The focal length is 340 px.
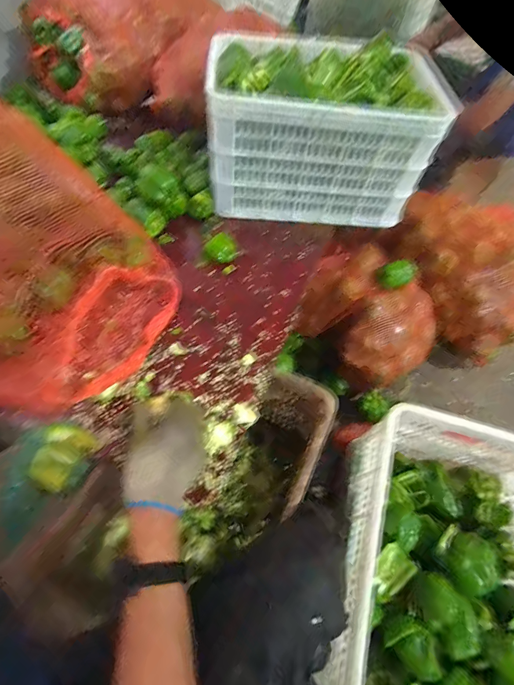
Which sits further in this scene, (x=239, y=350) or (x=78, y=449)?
(x=239, y=350)

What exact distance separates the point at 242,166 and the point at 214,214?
0.466ft

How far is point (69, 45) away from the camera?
90.9 cm

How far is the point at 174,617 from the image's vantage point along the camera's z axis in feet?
1.109

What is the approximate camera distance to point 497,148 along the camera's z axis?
1145mm

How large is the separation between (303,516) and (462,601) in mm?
315

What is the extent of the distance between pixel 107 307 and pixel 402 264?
0.731 meters

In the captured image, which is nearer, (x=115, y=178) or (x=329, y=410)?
(x=329, y=410)

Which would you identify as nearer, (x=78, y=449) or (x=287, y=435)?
(x=78, y=449)

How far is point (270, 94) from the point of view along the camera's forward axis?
694 millimetres

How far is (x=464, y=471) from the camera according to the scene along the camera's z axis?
788 millimetres

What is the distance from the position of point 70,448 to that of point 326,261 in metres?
0.749

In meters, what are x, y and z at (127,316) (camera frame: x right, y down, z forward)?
(-0.261, -0.053, 0.681)

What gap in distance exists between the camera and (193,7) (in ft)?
3.179

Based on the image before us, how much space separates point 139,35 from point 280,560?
143.1 centimetres

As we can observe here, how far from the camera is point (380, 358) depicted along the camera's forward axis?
0.863 metres

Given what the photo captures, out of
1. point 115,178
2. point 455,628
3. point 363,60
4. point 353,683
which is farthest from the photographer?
point 115,178

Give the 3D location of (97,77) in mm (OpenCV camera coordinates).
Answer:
(-440, -730, 931)

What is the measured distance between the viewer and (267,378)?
63.7 cm

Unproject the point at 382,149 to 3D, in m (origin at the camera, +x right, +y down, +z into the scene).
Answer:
(0.273, -0.421, 0.737)

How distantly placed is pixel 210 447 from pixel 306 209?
64.6 centimetres

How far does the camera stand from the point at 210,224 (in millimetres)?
848

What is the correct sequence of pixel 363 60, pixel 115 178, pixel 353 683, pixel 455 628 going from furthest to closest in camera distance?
pixel 115 178 → pixel 363 60 → pixel 455 628 → pixel 353 683
